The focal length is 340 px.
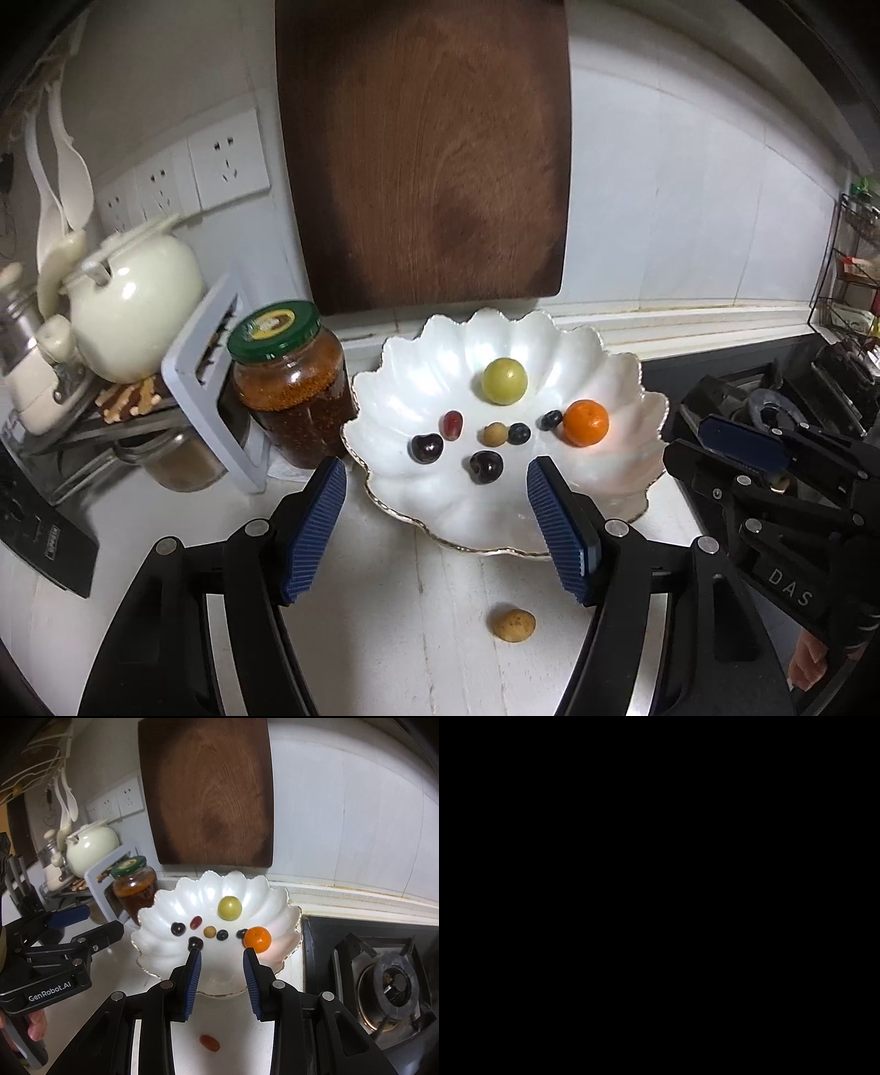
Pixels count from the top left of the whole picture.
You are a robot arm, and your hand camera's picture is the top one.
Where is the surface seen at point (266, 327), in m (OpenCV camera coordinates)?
(-0.135, -0.037, 0.244)

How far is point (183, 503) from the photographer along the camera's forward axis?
275 millimetres

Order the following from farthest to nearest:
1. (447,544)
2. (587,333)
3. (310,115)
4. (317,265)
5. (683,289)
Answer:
(683,289) → (587,333) → (317,265) → (310,115) → (447,544)

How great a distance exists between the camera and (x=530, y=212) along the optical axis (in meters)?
0.294

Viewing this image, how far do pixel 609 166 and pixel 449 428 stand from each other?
336 millimetres

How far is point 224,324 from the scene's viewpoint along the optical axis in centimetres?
28.6

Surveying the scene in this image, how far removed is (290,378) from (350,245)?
0.468 feet

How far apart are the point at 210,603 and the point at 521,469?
314mm

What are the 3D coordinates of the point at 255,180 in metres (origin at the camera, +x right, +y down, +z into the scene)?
(-0.179, -0.193, 0.261)

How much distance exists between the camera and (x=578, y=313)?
0.416m

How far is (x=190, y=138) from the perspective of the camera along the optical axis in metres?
0.213

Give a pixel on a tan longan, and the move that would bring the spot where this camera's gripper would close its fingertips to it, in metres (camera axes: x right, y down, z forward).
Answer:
(513,624), offset (0.051, 0.130, 0.044)

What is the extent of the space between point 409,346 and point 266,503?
0.720ft

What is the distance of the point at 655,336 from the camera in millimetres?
433

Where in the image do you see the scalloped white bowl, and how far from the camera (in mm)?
(622,485), 237 mm

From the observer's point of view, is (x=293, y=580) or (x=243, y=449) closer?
(x=293, y=580)

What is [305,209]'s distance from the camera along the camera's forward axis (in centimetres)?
27.2

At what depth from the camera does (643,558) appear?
0.060m

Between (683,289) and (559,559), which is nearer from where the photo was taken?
(559,559)
